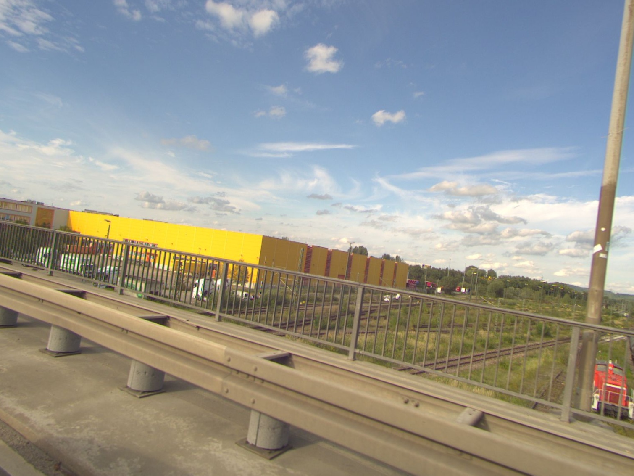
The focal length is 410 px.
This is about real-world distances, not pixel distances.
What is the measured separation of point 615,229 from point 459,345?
60551mm

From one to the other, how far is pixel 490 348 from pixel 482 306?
67.9 metres

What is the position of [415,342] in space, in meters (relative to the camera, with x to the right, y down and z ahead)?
(13.14, 13.32, 54.33)

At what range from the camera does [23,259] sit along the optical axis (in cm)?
1010

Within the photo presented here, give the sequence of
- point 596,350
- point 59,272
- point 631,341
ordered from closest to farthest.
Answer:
point 631,341
point 596,350
point 59,272

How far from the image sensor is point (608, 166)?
172 inches

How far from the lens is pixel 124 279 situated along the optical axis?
26.7 ft

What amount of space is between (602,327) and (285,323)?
58.6m

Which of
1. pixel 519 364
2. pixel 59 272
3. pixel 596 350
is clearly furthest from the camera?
pixel 519 364

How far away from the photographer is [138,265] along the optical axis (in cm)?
803

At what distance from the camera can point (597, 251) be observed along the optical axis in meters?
4.28

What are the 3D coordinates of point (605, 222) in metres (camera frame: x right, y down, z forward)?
(3.05, -0.16, 4.27)

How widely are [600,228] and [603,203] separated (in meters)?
0.27

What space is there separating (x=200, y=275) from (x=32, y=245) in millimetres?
5432

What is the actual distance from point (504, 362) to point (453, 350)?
8.07m

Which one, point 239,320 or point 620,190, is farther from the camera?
point 239,320

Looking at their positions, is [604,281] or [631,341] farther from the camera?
[604,281]

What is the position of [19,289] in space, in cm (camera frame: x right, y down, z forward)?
(-284, 48, 407)

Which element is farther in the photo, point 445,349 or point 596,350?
point 445,349

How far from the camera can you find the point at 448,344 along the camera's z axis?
197 feet

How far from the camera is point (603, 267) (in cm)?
425

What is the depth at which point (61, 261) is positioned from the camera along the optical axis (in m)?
9.28

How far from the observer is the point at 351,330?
63429 millimetres
